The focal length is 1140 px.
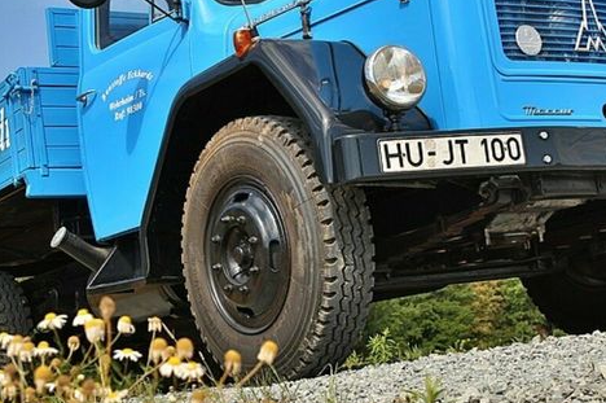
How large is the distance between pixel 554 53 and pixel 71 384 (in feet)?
12.3

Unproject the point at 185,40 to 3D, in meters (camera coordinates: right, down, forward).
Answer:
(-0.68, -0.93, 6.61)

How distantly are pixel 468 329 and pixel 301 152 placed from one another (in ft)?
67.2

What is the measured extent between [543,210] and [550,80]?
27.3 inches

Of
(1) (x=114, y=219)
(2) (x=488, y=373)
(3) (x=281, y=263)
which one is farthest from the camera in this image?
(1) (x=114, y=219)

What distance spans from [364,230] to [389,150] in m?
0.51

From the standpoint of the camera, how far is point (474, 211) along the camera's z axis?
222 inches

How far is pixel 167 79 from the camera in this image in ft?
21.9

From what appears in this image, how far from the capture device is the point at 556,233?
23.0 ft

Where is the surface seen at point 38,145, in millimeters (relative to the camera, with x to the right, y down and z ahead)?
(-1765, -372, 7512)

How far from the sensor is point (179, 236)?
22.7 feet

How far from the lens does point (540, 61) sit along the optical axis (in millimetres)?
5742

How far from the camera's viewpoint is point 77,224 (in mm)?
7874

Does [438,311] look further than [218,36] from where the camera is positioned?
Yes

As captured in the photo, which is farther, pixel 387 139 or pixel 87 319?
pixel 387 139

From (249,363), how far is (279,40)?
166 centimetres

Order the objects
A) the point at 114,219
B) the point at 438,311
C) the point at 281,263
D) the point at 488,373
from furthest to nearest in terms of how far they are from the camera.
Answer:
the point at 438,311
the point at 114,219
the point at 281,263
the point at 488,373

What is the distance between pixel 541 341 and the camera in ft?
20.1

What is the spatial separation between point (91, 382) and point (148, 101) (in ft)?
13.9

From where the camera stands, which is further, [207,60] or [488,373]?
[207,60]

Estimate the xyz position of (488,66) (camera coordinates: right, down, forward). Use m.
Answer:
(0.89, -0.65, 5.55)

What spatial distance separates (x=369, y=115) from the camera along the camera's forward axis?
5.41 meters

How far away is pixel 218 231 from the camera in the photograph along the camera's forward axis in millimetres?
6025
